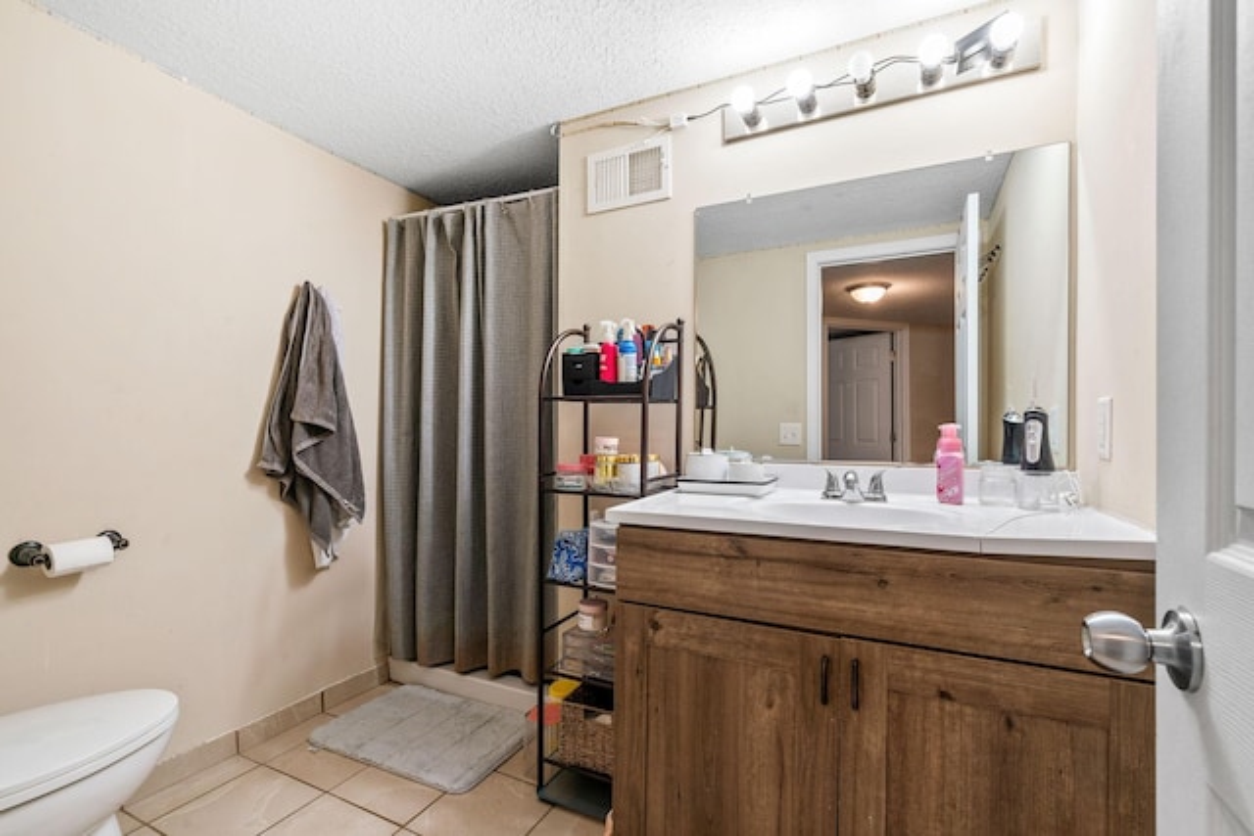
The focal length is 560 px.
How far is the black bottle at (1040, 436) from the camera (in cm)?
133.7
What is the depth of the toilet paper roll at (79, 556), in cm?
151.9
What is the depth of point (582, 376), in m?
1.804
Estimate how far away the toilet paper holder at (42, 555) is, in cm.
148.2
